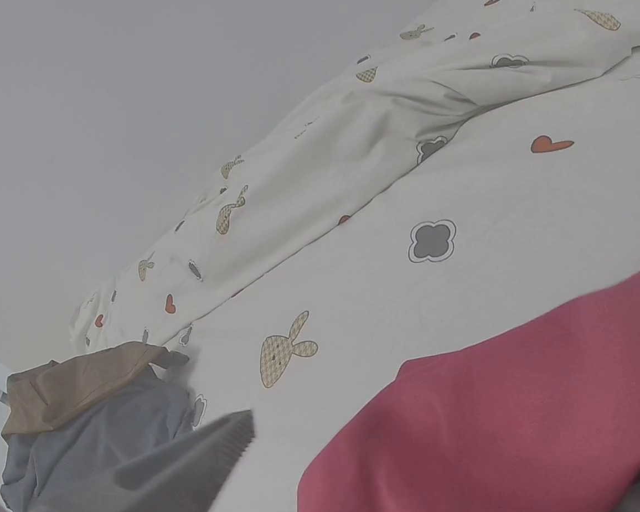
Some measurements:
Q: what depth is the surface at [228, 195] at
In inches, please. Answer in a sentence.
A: The surface at [228, 195] sits 19.7 in from the camera.
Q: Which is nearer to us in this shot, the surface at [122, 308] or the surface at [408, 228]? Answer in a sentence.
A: For the surface at [122, 308] versus the surface at [408, 228], closer to the camera is the surface at [408, 228].
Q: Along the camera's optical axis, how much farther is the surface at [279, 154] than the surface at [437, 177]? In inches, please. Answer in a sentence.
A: The difference in camera distance, the surface at [279, 154] minus the surface at [437, 177], is 4.9 in.
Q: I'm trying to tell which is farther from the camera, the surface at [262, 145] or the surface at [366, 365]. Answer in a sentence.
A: Comparing the surface at [262, 145] with the surface at [366, 365], the object at greater depth is the surface at [262, 145].
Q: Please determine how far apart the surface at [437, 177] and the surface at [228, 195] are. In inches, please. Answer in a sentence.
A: distance from the surface at [437, 177] to the surface at [228, 195] is roughly 14.1 in
